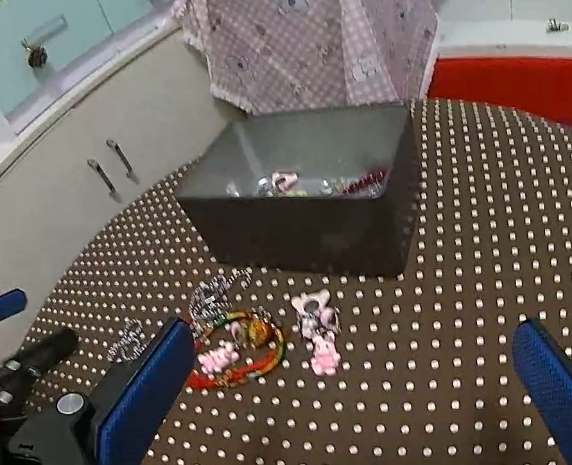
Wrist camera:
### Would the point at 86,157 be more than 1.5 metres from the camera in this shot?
Nope.

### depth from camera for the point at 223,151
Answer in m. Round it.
0.29 metres.

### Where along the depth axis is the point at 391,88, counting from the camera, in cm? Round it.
87 centimetres.

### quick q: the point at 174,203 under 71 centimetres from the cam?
Yep.

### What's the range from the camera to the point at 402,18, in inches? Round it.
41 inches.

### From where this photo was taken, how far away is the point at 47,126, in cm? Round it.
69 centimetres.

